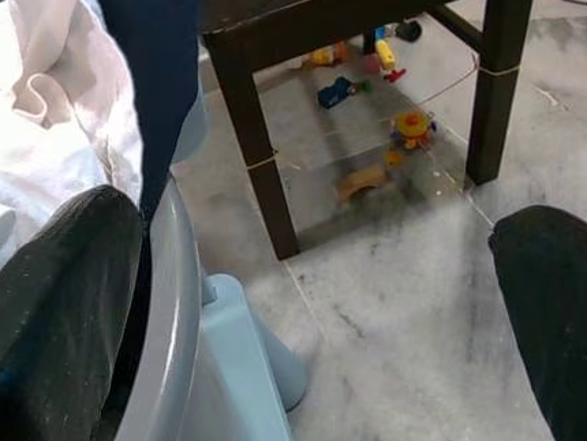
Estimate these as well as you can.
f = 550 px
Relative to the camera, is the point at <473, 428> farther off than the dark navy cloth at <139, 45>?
Yes
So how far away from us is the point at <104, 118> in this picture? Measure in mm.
200 millimetres
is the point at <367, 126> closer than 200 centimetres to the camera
Yes
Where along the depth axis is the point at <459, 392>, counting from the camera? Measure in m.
0.728 metres
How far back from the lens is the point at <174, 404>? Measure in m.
0.166 metres
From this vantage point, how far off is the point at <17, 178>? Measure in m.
0.174 metres
